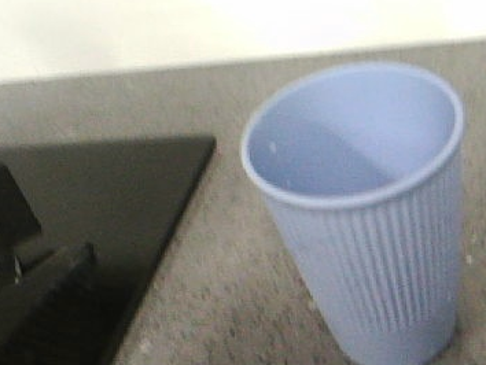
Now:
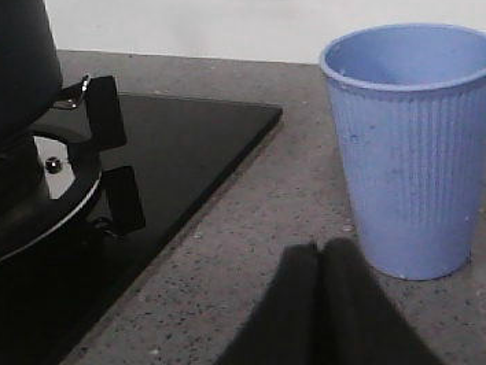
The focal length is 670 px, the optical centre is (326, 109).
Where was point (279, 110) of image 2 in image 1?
[211, 140]
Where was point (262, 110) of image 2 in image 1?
[193, 144]
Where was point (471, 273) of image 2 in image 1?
[462, 348]
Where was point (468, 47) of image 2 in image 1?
[421, 102]
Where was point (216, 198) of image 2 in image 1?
[158, 282]
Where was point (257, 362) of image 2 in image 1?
on the gripper
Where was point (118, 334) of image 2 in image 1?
out of view
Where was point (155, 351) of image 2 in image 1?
out of view
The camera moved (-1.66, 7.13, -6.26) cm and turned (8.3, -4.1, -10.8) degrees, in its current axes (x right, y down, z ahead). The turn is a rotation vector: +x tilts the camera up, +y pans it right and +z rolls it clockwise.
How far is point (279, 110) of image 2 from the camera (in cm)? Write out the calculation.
Match in image 1: (211, 140)
Lens distortion: small
Corrected for the turn = (211, 140) rotated by (-8.3, 4.1, 10.8) degrees = (245, 219)
Disparity in y = 219 - 110 = 109 px
Pixels from centre = 219 - 109 = 110 px
Depth = (focal length * move down - pixels from centre * move ahead) / disparity = (670 * 7.13 - 110 * (-6.26)) / 109 = (4777.1 - (-688.6)) / 109 = 5465.7 / 109 = 50.1 cm
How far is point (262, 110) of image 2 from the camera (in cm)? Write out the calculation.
Match in image 1: (193, 144)
Lens distortion: small
Corrected for the turn = (193, 144) rotated by (-8.3, 4.1, 10.8) degrees = (227, 220)
Disparity in y = 220 - 110 = 110 px
Pixels from centre = 220 - 109 = 111 px
Depth = (focal length * move down - pixels from centre * move ahead) / disparity = (670 * 7.13 - 111 * (-6.26)) / 110 = (4777.1 - (-694.86)) / 110 = 5471.96 / 110 = 49.7 cm
